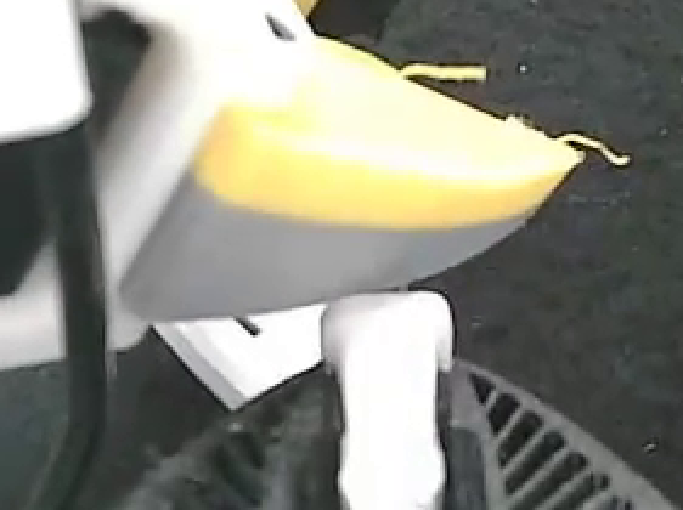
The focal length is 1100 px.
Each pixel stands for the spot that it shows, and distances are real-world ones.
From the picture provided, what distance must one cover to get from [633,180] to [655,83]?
0.083 ft

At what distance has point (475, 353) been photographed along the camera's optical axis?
20.6cm

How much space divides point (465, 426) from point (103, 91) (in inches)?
2.01

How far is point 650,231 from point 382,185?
0.121m

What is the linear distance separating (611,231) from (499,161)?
0.317ft

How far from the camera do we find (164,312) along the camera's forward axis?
108 millimetres

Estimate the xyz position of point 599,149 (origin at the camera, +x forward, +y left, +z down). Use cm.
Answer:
(22.4, -5.3, -2.2)

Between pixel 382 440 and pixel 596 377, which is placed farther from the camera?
pixel 596 377

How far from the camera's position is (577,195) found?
220 millimetres

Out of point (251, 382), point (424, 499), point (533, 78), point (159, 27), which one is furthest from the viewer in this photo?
point (533, 78)

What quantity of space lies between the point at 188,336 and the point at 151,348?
12 mm

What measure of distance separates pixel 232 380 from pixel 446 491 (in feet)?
0.260

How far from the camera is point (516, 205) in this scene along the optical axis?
0.432 ft

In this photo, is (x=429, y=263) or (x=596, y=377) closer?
(x=429, y=263)

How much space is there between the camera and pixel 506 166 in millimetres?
128

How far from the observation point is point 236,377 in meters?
0.192

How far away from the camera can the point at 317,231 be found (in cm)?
10.9

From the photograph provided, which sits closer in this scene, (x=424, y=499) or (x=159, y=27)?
(x=159, y=27)

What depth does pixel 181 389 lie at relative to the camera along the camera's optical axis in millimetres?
202

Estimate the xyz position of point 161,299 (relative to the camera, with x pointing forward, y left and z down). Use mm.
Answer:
(107, 17, 4)

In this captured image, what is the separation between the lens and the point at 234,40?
0.316ft

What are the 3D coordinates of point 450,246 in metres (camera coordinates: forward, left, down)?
(0.126, -0.012, -0.001)

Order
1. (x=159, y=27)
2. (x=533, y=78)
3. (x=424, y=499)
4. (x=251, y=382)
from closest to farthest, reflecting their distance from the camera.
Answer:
(x=159, y=27)
(x=424, y=499)
(x=251, y=382)
(x=533, y=78)
